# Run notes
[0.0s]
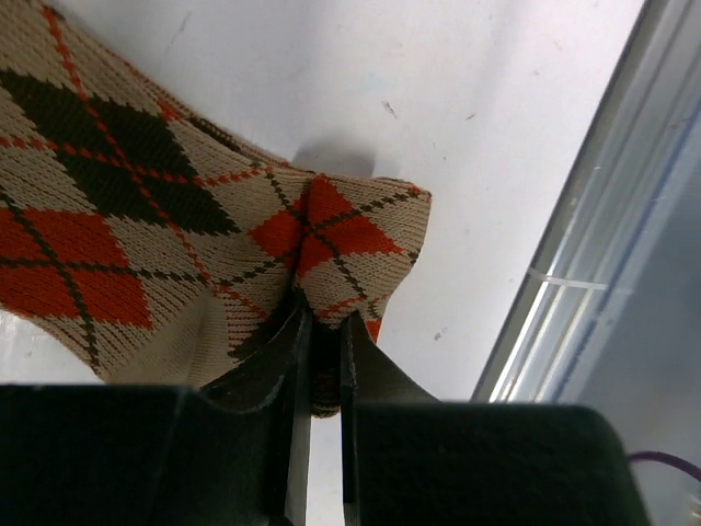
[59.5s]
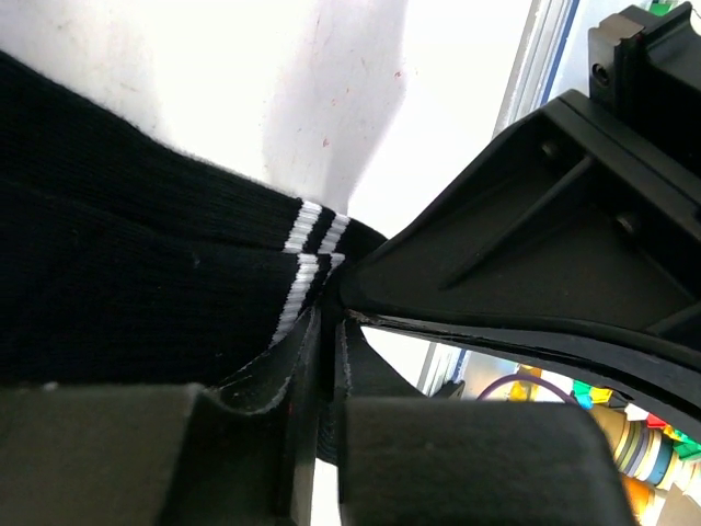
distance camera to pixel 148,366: 100 mm
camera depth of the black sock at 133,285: 90 mm
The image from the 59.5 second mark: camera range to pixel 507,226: 109 mm
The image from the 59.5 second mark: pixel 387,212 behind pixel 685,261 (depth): 92 mm
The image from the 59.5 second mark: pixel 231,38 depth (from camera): 91 mm
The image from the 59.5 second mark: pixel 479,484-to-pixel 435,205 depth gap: 97 mm
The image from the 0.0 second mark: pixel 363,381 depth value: 83 mm
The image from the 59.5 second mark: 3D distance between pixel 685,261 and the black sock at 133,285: 114 mm
